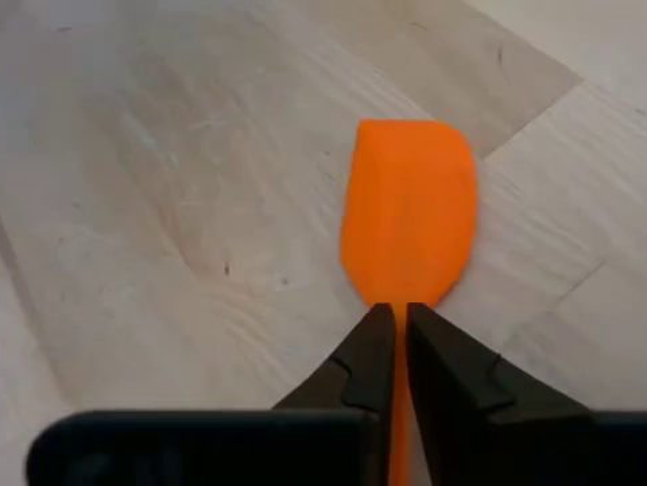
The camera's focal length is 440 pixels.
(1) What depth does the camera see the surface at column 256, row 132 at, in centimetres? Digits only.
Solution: 16.1
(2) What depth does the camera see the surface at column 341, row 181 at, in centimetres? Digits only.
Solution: 14.4
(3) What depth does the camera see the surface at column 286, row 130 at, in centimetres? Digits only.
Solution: 15.9
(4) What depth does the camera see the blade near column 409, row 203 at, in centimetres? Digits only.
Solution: 12.6
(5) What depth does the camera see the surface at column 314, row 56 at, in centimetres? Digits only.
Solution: 17.2
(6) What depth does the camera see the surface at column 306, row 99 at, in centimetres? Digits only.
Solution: 16.3
